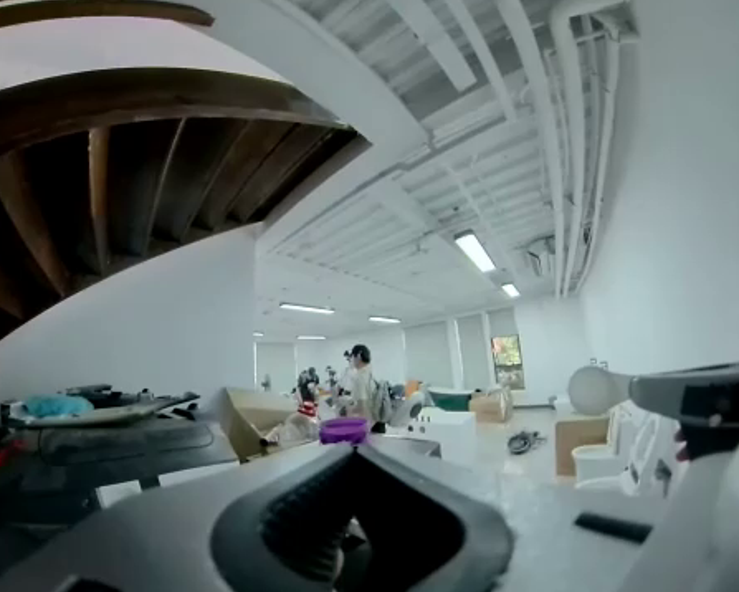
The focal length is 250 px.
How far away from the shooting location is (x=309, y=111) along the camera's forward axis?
0.937 meters

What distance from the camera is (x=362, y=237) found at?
9.086ft

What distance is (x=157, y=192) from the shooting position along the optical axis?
808 millimetres

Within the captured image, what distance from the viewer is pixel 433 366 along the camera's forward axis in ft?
20.182

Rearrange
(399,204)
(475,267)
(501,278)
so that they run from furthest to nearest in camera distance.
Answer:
(501,278) → (475,267) → (399,204)

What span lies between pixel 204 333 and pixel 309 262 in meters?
1.886

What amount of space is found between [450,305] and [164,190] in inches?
226.29

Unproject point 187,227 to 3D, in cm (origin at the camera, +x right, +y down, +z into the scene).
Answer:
(-112.2, -45.3, 132.4)

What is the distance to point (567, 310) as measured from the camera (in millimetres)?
4763

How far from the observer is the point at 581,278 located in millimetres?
3718

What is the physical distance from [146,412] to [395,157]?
1615mm

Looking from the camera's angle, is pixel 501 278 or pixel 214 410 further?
pixel 501 278

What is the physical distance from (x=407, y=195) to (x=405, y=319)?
4457mm

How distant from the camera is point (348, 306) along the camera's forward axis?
216.18 inches

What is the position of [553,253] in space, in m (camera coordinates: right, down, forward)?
(2.420, -0.597, 2.921)

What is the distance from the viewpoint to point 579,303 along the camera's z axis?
4.618 m

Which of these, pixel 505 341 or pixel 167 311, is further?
pixel 505 341

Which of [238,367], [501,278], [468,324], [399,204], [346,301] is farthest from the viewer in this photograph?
[468,324]

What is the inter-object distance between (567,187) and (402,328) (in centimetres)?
533.5

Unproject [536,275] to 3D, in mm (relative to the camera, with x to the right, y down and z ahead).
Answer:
(2932, -409, 3990)

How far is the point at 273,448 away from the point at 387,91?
5.756 ft

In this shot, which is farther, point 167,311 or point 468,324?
point 468,324

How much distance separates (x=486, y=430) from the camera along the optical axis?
3.939 metres
